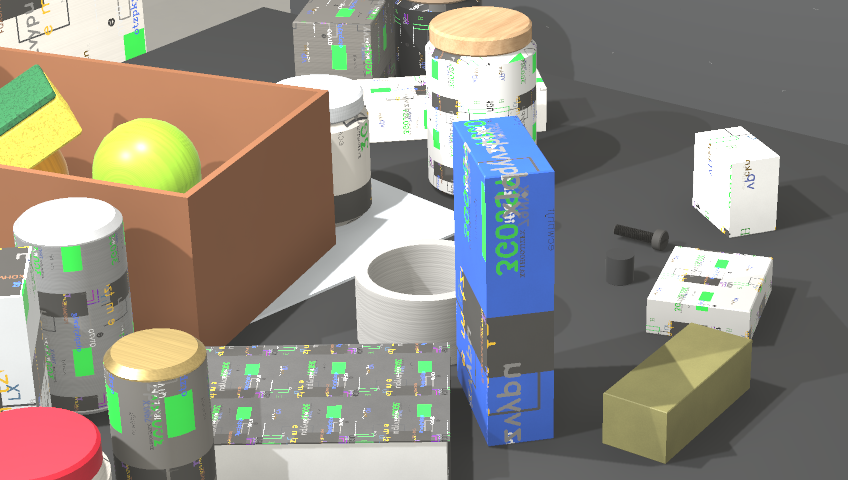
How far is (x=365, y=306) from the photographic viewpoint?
1.252m

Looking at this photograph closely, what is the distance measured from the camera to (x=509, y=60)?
1.434 m

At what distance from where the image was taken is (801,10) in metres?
1.610

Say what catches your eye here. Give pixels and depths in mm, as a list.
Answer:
- box [504, 278]: 1110 mm

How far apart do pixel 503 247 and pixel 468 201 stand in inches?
1.87

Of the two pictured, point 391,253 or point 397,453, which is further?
point 391,253

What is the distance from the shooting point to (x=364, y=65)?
164.0 cm

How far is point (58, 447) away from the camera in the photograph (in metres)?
0.958

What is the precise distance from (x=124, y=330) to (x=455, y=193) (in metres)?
0.221

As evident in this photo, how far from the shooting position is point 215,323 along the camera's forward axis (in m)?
1.258

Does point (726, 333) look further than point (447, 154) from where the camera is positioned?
No

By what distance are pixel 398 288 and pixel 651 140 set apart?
361 millimetres

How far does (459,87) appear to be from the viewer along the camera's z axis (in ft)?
4.725

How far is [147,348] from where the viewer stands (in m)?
0.995

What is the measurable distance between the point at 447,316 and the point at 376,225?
22.4 centimetres

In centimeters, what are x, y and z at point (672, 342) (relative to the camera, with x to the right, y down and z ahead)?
(15.4, 6.3, 119.5)

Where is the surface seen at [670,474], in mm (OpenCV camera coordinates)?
(143, 136, 1123)

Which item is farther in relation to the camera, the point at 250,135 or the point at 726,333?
the point at 250,135
